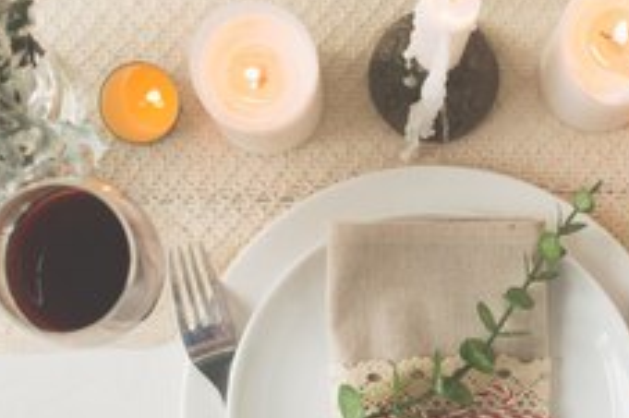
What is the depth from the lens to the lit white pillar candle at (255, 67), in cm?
80.8
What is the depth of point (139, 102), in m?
0.879
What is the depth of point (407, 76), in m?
0.876
